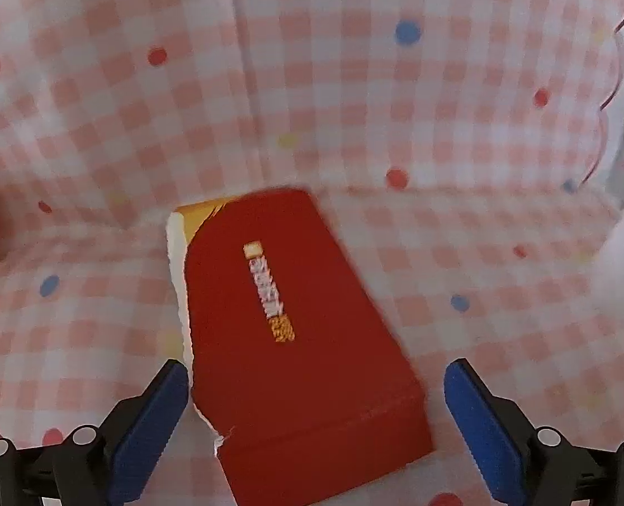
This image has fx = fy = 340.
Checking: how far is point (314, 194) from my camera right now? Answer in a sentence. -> It's roughly 19.5 cm from the lens.
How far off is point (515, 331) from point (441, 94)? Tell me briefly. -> About 14.0 cm, straight-line.
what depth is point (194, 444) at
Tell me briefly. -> Roughly 10.2 cm from the viewpoint.
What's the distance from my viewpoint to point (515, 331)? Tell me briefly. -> Roughly 14.2 cm.
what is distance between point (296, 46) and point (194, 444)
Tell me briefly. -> 18.0 cm or so.
